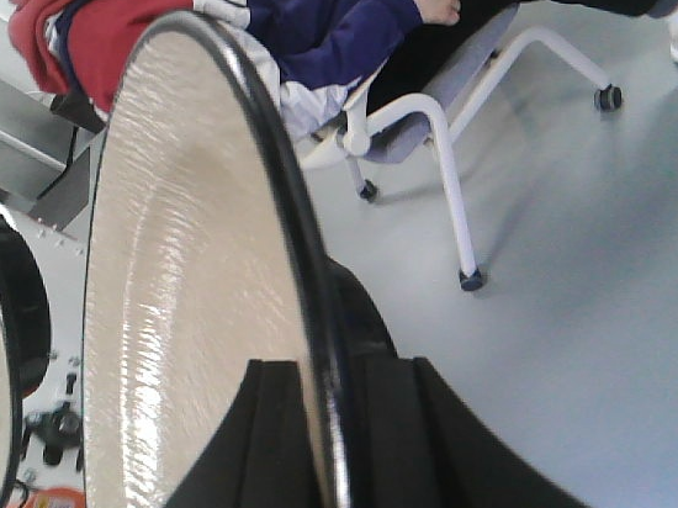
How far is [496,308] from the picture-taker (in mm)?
1310

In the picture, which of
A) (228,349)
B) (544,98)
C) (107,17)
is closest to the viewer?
(228,349)

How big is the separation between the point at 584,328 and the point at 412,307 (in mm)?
421

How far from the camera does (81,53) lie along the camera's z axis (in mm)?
1067

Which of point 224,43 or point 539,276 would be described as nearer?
point 224,43

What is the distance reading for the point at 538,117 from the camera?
4.843 feet

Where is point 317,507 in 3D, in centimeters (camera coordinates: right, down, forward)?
(-0.3, 3.4, 8.3)

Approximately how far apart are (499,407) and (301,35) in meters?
0.829

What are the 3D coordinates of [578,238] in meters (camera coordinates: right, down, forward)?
(0.486, -0.032, 1.254)

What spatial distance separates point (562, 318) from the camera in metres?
1.200

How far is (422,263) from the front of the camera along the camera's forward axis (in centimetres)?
151.0

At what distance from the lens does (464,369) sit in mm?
1300

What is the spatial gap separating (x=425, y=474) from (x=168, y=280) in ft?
0.500

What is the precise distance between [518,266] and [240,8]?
76.8cm

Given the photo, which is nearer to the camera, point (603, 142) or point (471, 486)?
point (471, 486)

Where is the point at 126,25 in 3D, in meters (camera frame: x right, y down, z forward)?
(-0.364, -0.393, 1.042)

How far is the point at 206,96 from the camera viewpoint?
0.157 metres

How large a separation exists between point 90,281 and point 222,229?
3.80 inches

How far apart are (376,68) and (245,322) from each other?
3.408 ft

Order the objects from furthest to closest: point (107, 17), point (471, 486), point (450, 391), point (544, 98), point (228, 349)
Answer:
1. point (544, 98)
2. point (107, 17)
3. point (228, 349)
4. point (450, 391)
5. point (471, 486)

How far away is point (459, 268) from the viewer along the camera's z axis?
55.50 inches

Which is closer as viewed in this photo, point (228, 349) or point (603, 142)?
point (228, 349)

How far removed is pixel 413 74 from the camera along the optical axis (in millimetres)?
1243
